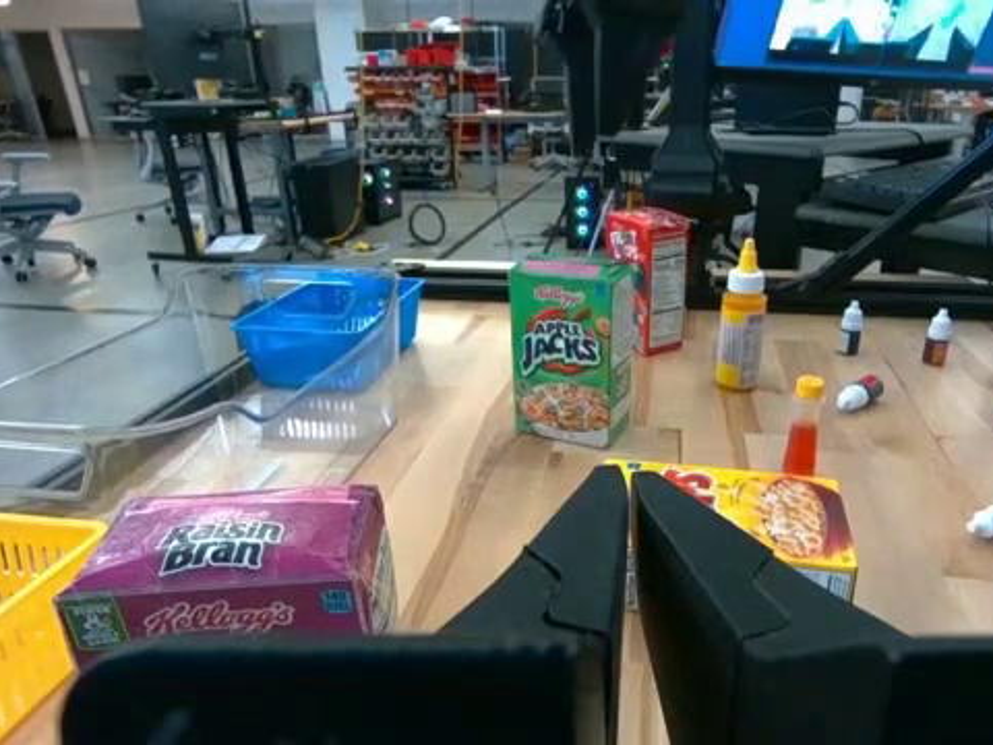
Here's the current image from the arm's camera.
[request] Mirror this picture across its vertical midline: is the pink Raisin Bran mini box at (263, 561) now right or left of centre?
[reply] Right
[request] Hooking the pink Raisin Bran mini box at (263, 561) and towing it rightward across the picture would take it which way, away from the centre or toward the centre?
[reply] Toward the centre
